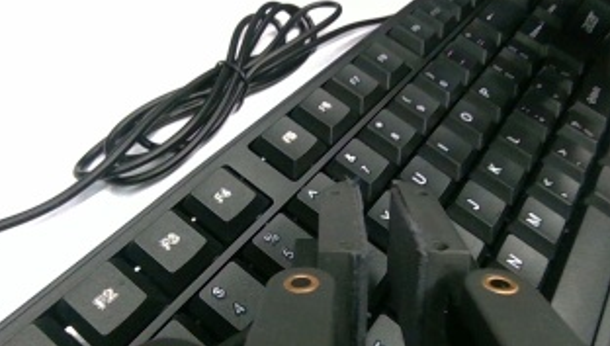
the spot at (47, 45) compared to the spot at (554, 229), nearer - The spot at (554, 229)
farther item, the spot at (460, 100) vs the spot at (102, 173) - The spot at (460, 100)
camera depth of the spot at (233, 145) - 13.3 cm
